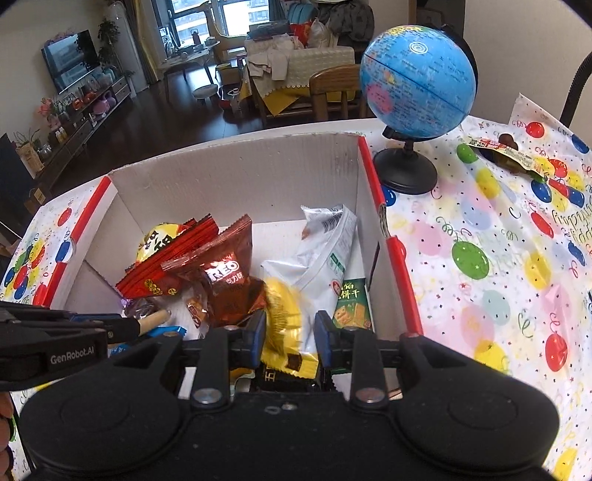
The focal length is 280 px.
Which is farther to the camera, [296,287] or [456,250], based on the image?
[456,250]

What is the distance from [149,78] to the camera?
3390 millimetres

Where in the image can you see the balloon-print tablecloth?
(499, 259)

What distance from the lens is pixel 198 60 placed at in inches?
96.60

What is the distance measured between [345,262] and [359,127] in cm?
30.0

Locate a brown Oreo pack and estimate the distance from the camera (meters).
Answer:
(229, 285), 0.206 meters

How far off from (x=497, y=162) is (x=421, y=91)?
265mm

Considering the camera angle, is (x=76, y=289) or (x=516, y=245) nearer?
(x=76, y=289)

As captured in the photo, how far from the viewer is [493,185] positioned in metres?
0.293

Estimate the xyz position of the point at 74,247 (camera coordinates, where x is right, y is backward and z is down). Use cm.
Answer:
(-20.2, -20.1, -0.4)

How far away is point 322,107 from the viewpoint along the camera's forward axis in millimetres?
684

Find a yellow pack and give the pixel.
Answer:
[285,310]

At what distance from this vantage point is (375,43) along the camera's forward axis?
218 millimetres

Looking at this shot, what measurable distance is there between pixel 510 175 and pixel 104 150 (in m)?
3.120

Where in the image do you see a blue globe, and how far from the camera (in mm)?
(418, 81), 201 mm

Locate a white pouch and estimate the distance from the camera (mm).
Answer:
[326, 252], 229 mm

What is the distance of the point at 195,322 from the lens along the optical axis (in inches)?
9.67

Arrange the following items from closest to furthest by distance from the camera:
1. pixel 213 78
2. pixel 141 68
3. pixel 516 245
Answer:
pixel 516 245 → pixel 213 78 → pixel 141 68

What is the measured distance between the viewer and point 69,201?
0.430m

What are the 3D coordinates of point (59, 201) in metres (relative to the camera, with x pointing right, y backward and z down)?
(-0.510, -0.442, -0.111)

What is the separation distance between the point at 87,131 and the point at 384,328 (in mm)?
3427

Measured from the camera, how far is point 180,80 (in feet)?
10.546
